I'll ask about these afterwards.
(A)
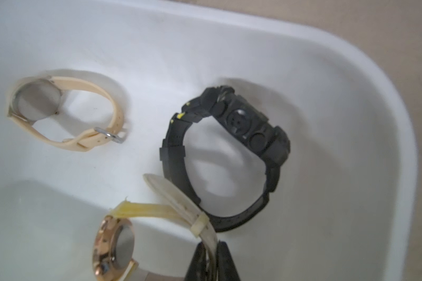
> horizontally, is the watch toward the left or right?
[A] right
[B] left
B
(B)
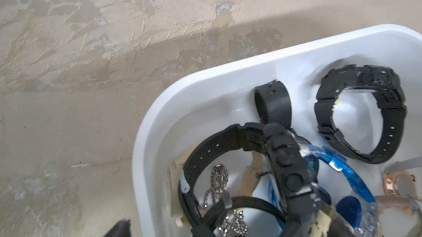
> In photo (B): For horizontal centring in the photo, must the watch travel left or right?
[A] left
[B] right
A
